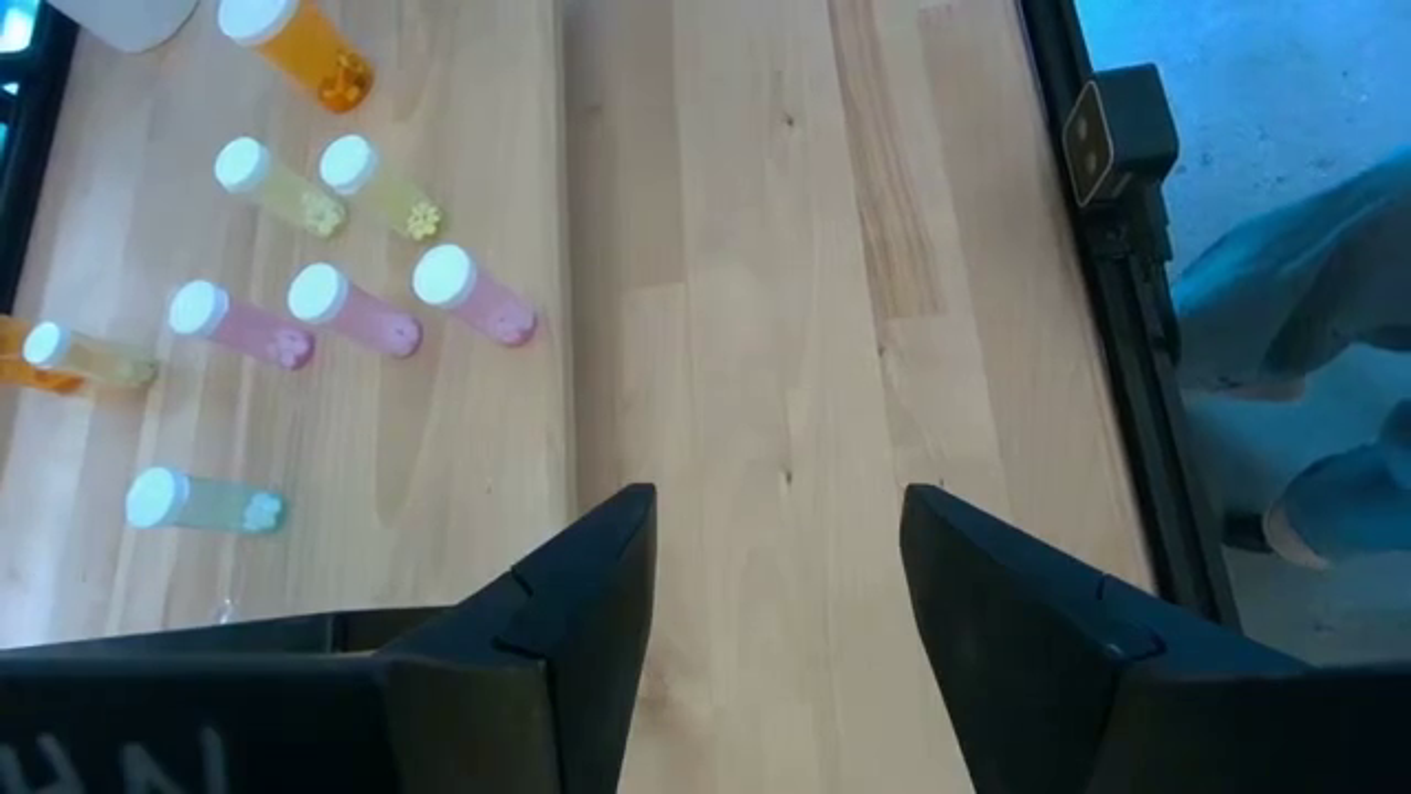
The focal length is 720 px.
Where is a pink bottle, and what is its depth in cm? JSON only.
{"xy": [331, 305], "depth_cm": 31.1}
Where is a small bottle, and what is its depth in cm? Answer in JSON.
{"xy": [256, 177], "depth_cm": 34.8}
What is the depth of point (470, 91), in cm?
40.4
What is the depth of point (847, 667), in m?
0.312
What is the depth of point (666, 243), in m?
0.395
